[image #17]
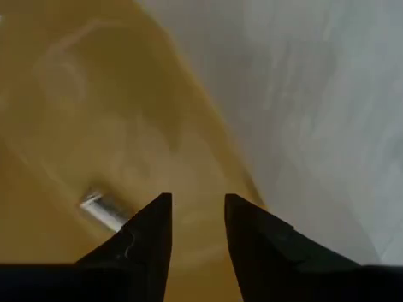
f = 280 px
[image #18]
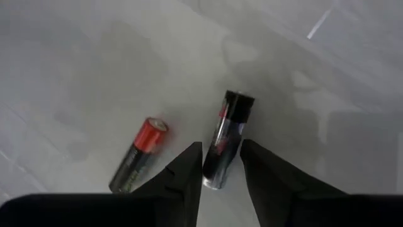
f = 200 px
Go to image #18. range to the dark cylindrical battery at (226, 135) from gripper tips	2.0cm
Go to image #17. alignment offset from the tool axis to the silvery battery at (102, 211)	4.7cm left, 2.5cm down
